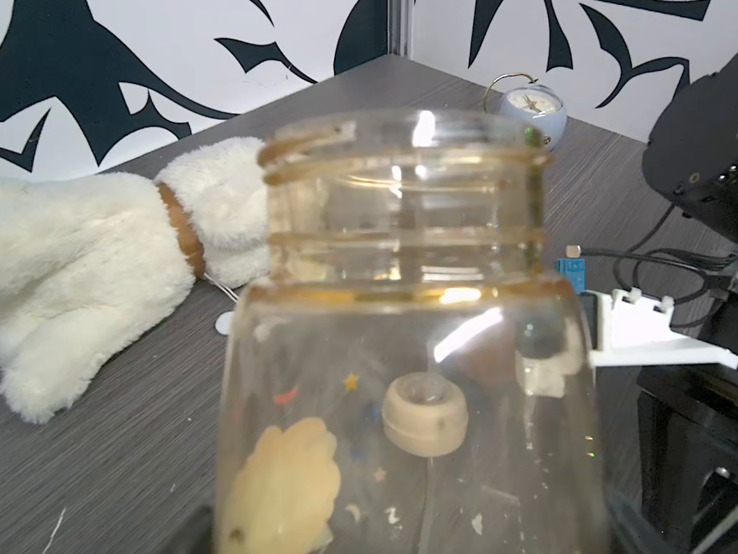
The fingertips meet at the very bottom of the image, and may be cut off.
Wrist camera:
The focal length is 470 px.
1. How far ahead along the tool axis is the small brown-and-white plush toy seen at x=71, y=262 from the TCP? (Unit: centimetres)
Along the gripper's pointing direction, the small brown-and-white plush toy seen at x=71, y=262 lies ahead of the fingertips by 20.0 centimetres.
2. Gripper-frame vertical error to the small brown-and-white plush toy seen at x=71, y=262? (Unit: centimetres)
The gripper's vertical error to the small brown-and-white plush toy seen at x=71, y=262, expressed in its own frame, is 4.9 centimetres down.
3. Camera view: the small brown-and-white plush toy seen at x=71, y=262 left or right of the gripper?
For alignment with the small brown-and-white plush toy seen at x=71, y=262, the direction of travel is left.
